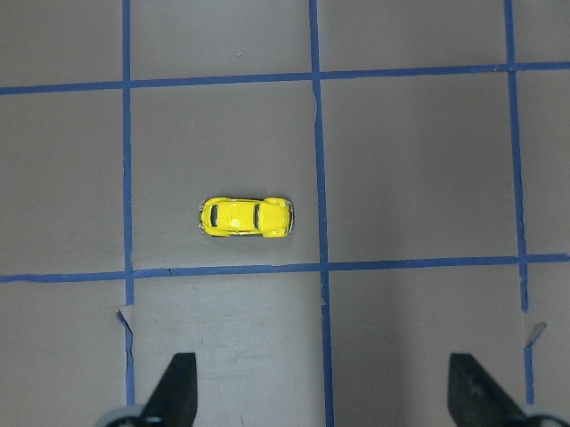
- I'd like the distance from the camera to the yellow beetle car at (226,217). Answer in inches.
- 18.7 inches
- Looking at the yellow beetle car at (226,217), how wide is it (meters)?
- 0.042 meters
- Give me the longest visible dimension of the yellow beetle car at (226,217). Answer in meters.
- 0.112 meters
